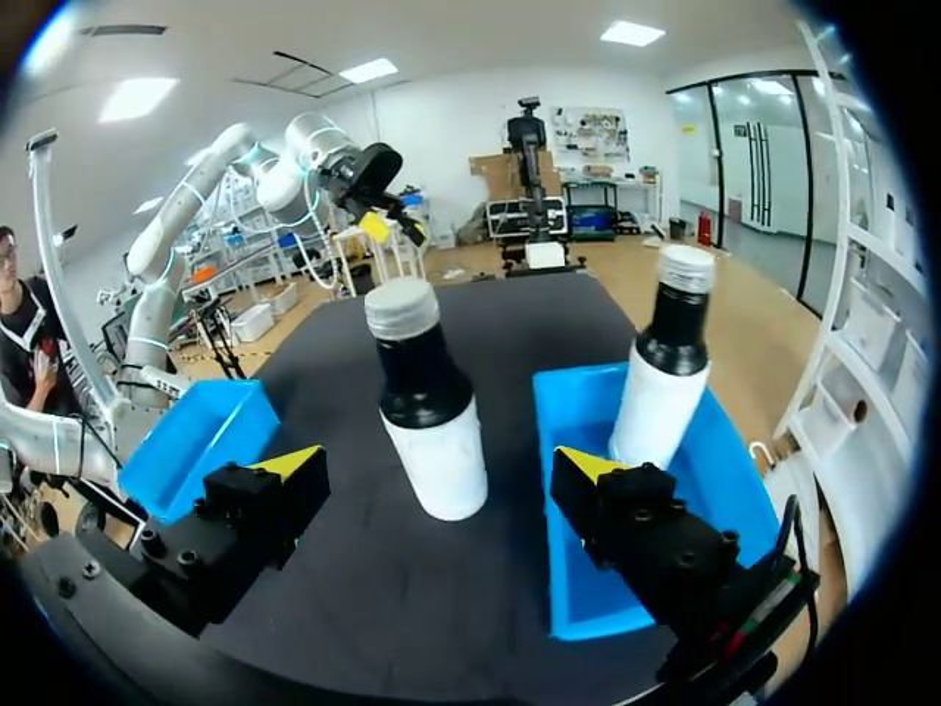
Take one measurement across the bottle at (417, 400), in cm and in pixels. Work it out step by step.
Actual size ≈ 6.0 cm
Endpoints: (379, 408), (472, 390)
Size in the image = √((472 − 379)² + (408 − 390)²) = 95 px
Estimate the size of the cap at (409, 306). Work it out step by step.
Actual size ≈ 3.9 cm
Endpoints: (366, 317), (436, 300)
Size in the image = √((436 − 366)² + (317 − 300)²) = 72 px
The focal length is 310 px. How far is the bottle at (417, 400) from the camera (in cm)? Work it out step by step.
Depth = focal length × actual size / size in the image = 310 × 6.0 / 95 = 19.6 cm
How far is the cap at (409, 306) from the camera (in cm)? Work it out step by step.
Depth = focal length × actual size / size in the image = 310 × 3.9 / 72 = 16.8 cm
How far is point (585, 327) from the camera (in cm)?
47.1
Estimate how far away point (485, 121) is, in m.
3.325
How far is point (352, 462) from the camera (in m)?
0.314
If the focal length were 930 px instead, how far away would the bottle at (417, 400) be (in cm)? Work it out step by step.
Depth = focal length × actual size / size in the image = 930 × 6.0 / 95 = 58.7 cm
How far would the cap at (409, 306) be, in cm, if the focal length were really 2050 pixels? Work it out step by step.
Depth = focal length × actual size / size in the image = 2050 × 3.9 / 72 = 111.0 cm
